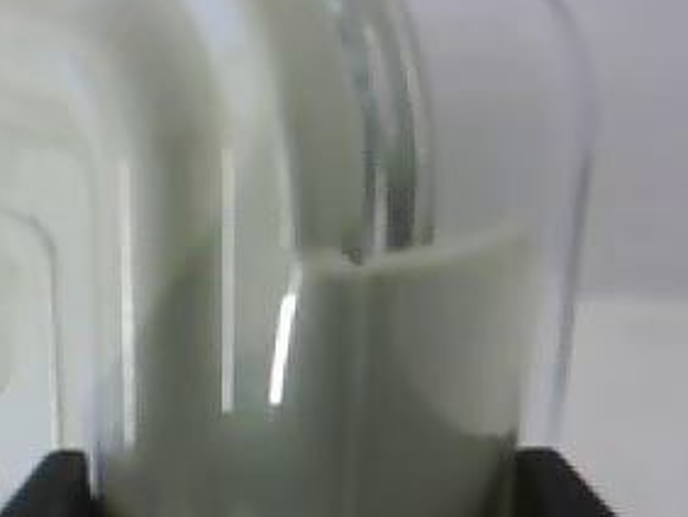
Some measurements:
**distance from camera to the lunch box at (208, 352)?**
about 9.7 centimetres

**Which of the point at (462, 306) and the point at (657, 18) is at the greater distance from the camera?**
the point at (657, 18)

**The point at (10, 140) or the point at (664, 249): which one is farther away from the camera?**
the point at (664, 249)

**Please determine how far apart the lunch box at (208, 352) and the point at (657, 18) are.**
about 7.1 centimetres

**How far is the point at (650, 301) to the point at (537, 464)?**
about 4.3 centimetres

